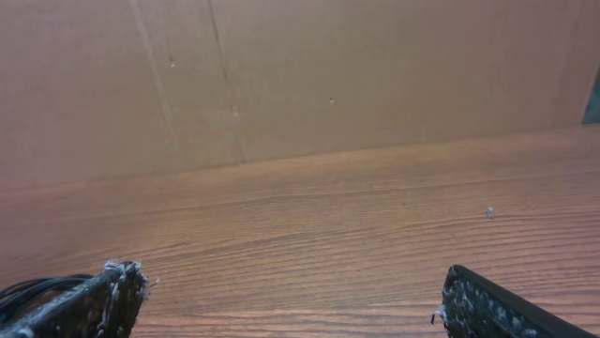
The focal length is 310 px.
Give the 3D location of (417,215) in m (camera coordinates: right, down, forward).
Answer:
(0.159, 0.063, 0.401)

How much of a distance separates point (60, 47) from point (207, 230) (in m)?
0.467

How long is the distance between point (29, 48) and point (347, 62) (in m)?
0.602

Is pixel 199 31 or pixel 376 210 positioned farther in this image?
pixel 199 31

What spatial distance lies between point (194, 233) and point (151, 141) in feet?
0.964

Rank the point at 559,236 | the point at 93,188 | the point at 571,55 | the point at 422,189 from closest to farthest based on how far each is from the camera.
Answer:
the point at 559,236 → the point at 422,189 → the point at 571,55 → the point at 93,188

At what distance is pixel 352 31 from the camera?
1.734 feet

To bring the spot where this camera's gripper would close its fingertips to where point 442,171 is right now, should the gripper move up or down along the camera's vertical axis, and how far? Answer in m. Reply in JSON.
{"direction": "up", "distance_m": 0.029}

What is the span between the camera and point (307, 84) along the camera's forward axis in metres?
0.574

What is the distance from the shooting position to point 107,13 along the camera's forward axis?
54.2 cm

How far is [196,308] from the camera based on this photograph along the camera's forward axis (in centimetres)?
32.2

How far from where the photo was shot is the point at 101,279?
78 mm

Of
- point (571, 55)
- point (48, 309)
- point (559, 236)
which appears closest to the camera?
point (48, 309)

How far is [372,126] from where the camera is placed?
1.960 feet

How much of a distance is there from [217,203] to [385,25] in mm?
419

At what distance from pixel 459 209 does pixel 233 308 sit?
0.305m

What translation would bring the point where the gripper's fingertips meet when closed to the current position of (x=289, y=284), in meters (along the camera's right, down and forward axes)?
(-0.009, 0.092, 0.237)

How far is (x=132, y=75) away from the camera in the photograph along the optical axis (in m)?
0.586

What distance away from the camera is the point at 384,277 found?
12.51 inches

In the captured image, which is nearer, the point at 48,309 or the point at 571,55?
the point at 48,309

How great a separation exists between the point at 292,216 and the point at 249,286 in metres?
0.132

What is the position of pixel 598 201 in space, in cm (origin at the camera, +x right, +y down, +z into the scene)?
(36.8, 4.1, 36.9)

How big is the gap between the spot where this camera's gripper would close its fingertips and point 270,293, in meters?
0.251

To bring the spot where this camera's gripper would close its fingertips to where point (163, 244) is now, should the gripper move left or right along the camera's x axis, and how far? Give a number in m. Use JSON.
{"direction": "left", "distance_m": 0.191}

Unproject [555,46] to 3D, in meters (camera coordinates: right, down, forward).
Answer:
(0.439, -0.206, 0.513)

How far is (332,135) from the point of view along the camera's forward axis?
61.1 centimetres

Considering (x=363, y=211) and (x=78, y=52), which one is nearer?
(x=363, y=211)
